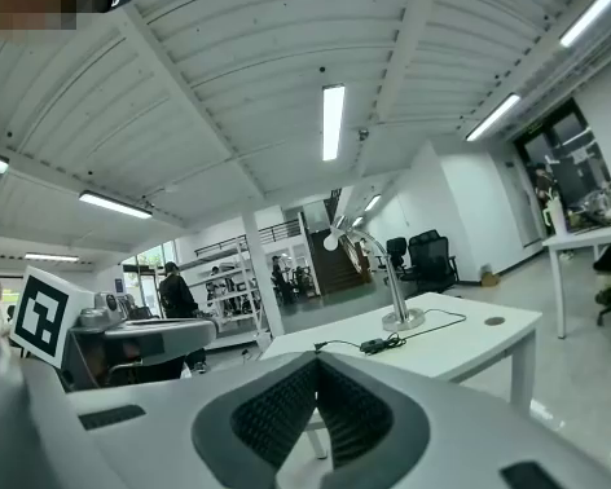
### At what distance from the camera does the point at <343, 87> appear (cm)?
144 centimeters

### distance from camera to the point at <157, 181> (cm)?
253 centimeters

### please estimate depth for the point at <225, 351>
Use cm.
324 centimeters

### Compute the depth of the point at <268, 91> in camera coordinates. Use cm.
175 centimeters

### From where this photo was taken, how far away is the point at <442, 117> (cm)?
246 centimeters

